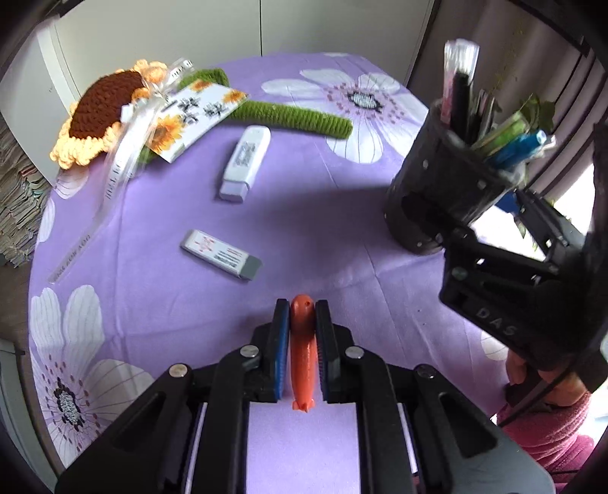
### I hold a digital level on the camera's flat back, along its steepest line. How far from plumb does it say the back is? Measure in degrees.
65

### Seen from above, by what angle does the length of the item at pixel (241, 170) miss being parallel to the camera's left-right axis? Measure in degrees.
79

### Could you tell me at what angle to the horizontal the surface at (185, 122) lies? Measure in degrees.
7

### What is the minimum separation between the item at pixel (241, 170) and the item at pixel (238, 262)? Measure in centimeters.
3

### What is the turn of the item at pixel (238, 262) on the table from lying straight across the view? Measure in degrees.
24

